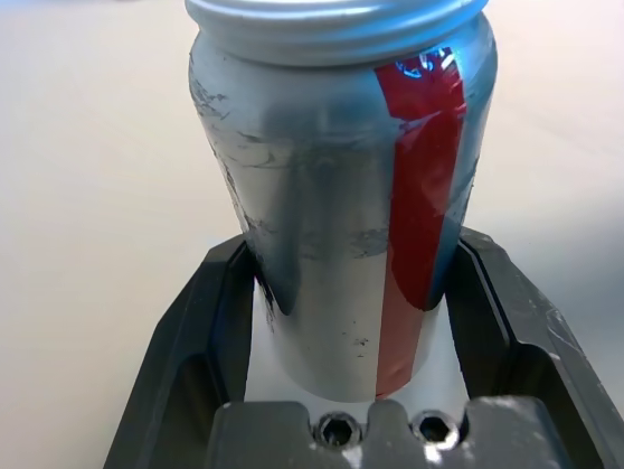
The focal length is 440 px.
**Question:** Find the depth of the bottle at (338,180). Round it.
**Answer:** roughly 3 inches

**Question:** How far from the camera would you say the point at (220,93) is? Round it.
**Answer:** roughly 3 inches

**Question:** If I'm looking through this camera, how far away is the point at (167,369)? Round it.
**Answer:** roughly 3 inches

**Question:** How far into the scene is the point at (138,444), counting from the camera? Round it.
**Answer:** roughly 3 inches

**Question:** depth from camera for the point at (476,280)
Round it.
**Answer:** roughly 4 inches

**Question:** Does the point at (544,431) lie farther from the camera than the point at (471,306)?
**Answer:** nope

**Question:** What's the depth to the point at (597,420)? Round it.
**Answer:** roughly 3 inches

